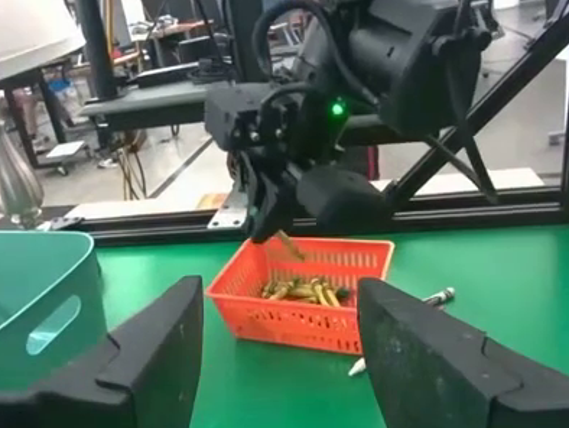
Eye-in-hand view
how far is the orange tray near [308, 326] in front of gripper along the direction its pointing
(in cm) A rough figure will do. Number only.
24
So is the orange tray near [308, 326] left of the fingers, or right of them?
right
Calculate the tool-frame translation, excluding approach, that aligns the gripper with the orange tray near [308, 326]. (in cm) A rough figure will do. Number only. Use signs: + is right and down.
[5, 17]
